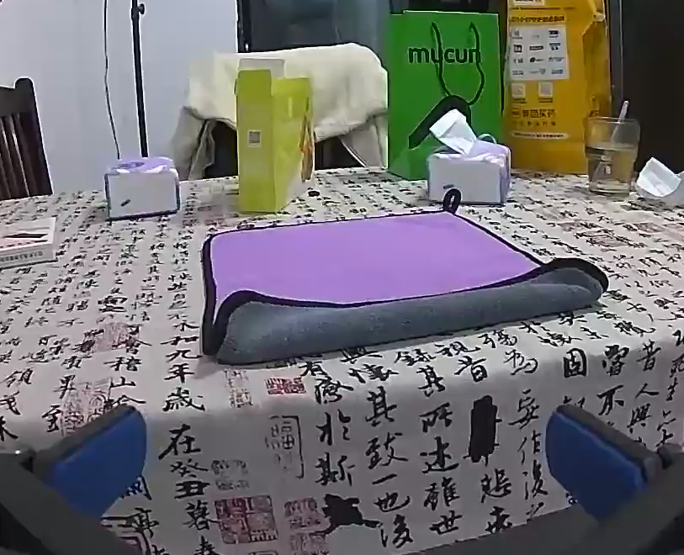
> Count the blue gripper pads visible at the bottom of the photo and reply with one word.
Two
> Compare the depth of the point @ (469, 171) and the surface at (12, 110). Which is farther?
The surface at (12, 110)
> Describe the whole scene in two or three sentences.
A table covered with a cloth printed with Chinese calligraphy holds a purple and grey towel with its near edge folded over. Behind the towel are tissue packs, a yellow-green carton, bags and a drinking glass, with a chair draped in a cream cover beyond the table. Two blue-padded gripper fingers reach in from the bottom corners.
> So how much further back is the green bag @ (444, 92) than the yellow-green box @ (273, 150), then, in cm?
~18.9 cm
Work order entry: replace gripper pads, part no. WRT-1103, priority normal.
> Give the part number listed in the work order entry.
WRT-1103
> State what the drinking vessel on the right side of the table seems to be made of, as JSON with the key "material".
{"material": "glass"}
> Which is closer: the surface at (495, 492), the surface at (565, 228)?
The surface at (495, 492)
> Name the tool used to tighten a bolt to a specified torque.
A torque wrench
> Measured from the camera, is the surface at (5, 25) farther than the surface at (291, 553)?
Yes
